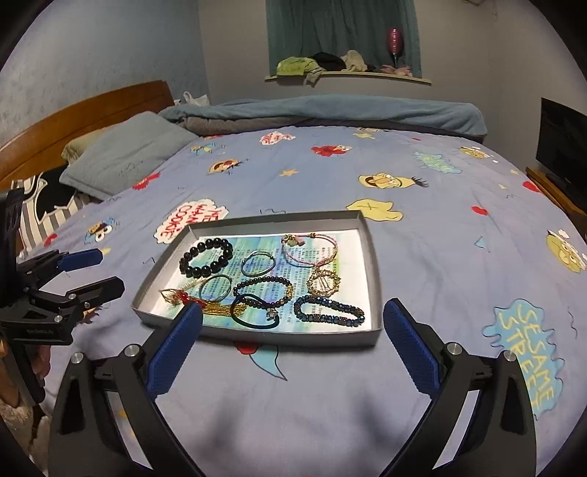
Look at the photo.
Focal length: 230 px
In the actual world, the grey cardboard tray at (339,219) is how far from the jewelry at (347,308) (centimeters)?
Looks like 14.4 centimeters.
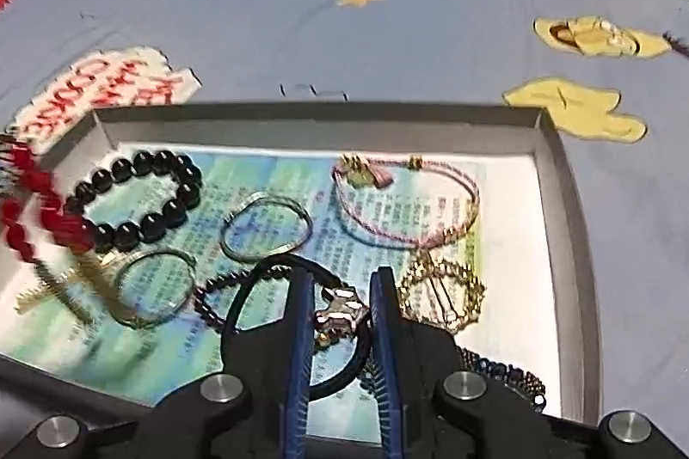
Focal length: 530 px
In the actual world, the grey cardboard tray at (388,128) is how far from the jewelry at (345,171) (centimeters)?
Looks like 3.5 centimeters.
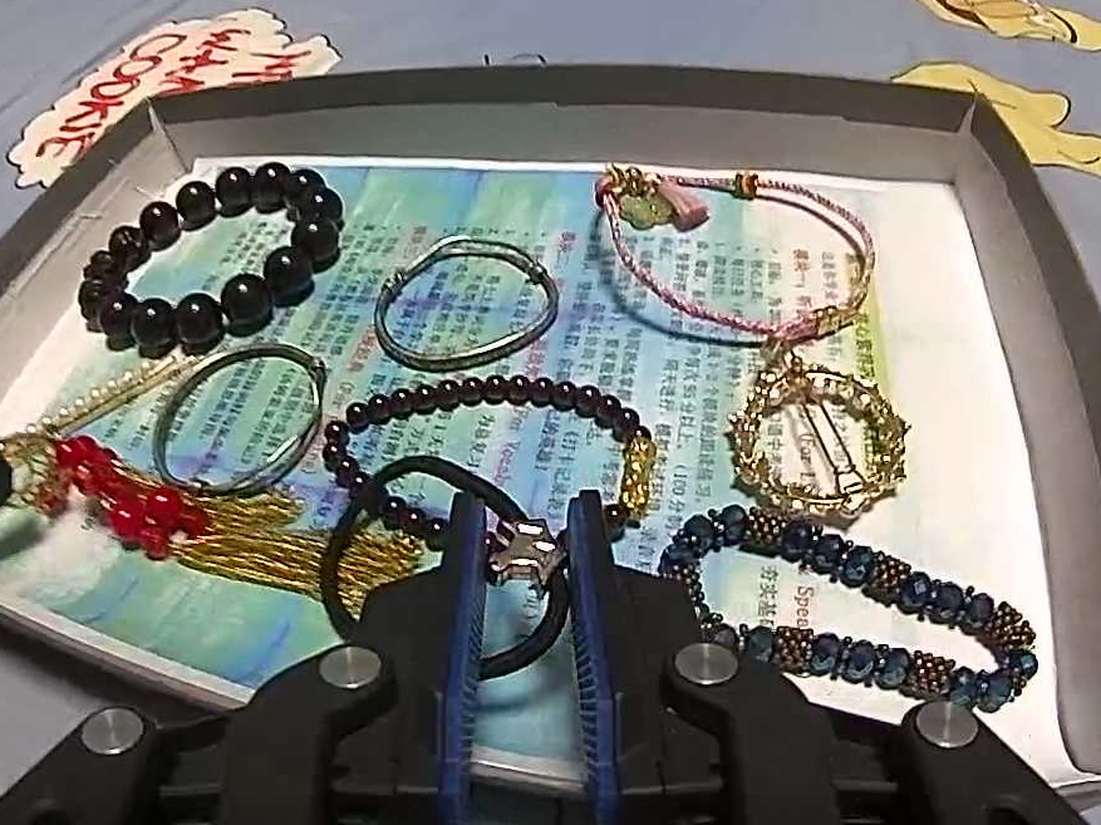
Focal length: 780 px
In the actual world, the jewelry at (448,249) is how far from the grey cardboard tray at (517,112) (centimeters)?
Looks like 5.1 centimeters.
